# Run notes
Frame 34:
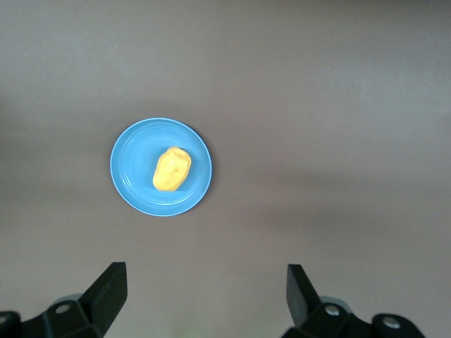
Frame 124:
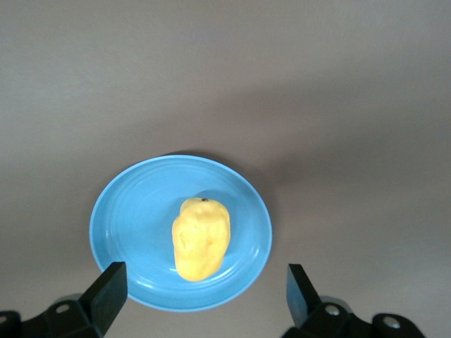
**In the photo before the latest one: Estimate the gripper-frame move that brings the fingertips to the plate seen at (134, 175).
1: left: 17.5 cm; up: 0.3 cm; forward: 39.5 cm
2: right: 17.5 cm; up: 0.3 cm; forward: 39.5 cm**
1: left: 17.5 cm; up: 0.3 cm; forward: 39.5 cm

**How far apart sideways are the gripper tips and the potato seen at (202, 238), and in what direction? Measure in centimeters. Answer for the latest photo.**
left: 1.2 cm

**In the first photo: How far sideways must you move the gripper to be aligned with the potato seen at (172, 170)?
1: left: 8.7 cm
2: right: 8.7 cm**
1: left: 8.7 cm

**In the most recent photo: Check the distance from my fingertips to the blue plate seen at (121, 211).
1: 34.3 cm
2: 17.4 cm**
2: 17.4 cm

